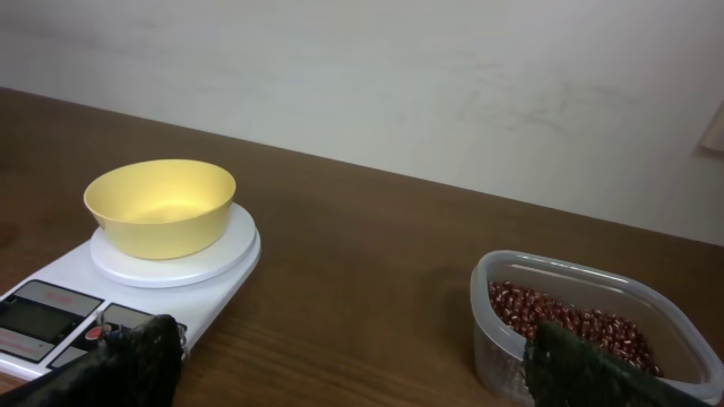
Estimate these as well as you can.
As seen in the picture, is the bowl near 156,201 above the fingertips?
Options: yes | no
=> yes
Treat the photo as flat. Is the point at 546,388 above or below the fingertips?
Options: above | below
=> below
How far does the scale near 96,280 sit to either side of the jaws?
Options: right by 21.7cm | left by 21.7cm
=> left by 21.7cm
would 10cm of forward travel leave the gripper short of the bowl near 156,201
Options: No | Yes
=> Yes
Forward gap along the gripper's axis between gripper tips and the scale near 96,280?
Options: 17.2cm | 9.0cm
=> 17.2cm
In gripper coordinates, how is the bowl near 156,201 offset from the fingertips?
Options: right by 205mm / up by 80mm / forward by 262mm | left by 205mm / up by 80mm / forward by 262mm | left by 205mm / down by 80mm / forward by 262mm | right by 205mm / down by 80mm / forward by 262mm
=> left by 205mm / down by 80mm / forward by 262mm
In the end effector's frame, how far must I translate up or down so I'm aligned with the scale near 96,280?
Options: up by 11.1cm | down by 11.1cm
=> down by 11.1cm
